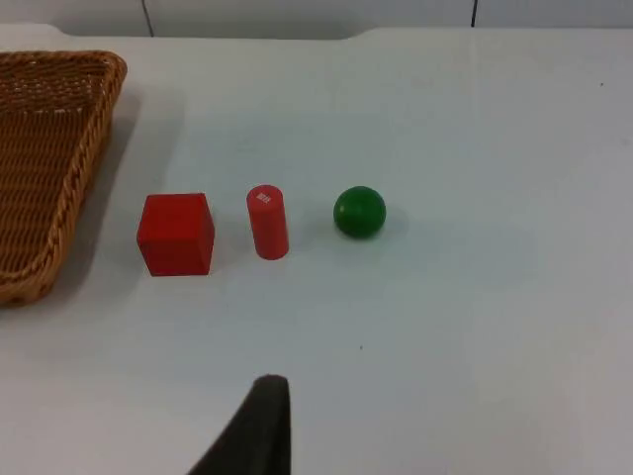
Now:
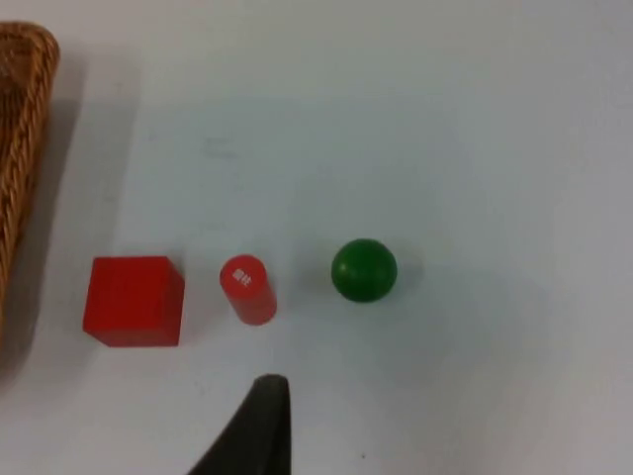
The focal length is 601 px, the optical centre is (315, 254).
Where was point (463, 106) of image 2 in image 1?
[438, 119]
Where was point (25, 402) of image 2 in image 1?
[78, 313]
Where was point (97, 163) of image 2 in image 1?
[148, 158]
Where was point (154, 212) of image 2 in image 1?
[192, 187]
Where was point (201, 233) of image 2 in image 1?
[229, 200]
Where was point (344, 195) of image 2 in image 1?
[345, 175]
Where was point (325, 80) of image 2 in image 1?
[330, 105]
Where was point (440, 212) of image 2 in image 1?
[422, 184]
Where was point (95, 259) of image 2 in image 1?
[148, 197]
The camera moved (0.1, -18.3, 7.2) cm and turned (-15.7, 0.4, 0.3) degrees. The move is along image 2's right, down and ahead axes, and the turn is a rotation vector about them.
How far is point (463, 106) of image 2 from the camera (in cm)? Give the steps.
Match in image 1: (438, 119)
Lens distortion: small
Without the rotation = (438, 119) rotated by (15.7, -0.4, -0.3) degrees = (445, -71)
Disparity in y = -71 - 106 = -177 px
Pixels from centre = -71 - 254 = -325 px
Depth = (focal length * move down - pixels from centre * move ahead) / disparity = (601 * (-18.3) - (-325) * 7.2) / (-177) = (-10998.3 - (-2340)) / (-177) = -8658.3 / (-177) = 48.9 cm
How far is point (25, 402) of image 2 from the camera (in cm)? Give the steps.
Match in image 1: (78, 313)
Lens distortion: small
Without the rotation = (78, 313) rotated by (15.7, -0.4, -0.3) degrees = (70, 148)
Disparity in y = 148 - 402 = -254 px
Pixels from centre = 148 - 254 = -106 px
Depth = (focal length * move down - pixels from centre * move ahead) / disparity = (601 * (-18.3) - (-106) * 7.2) / (-254) = (-10998.3 - (-763.2)) / (-254) = -10235.1 / (-254) = 40.3 cm
